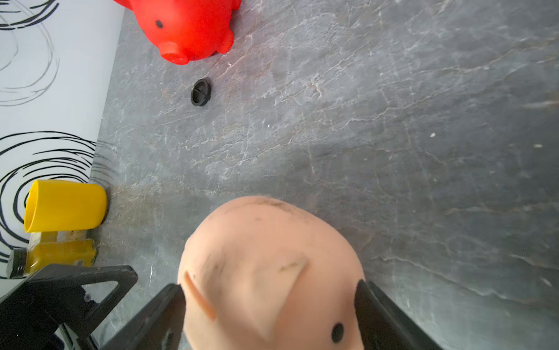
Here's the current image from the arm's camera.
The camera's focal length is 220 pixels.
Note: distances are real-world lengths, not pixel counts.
distance from the spot at (21, 180) to the spot at (57, 161) is roughly 6.9 centimetres
The spot at (217, 45) sits 25.5 centimetres from the camera.
From the camera's viewpoint, the closer of the spot at (173, 16) and the spot at (21, 180) is the spot at (173, 16).
Taking the spot at (112, 169) as the reference, the spot at (57, 161) is farther away by 6.4 centimetres.
